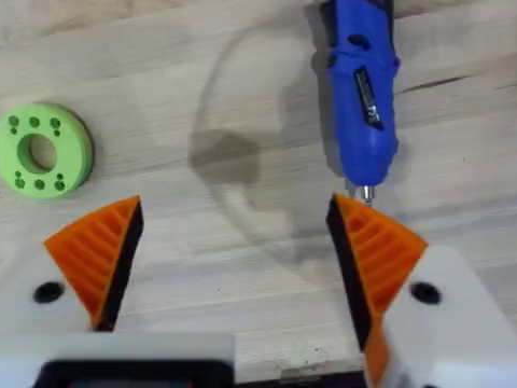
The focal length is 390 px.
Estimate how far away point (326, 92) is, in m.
0.345
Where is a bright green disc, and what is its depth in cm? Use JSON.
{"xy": [36, 119], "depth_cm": 35.6}
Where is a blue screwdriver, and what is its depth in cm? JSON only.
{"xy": [357, 19], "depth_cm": 29.5}
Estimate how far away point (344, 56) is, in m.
0.301
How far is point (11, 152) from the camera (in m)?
0.360
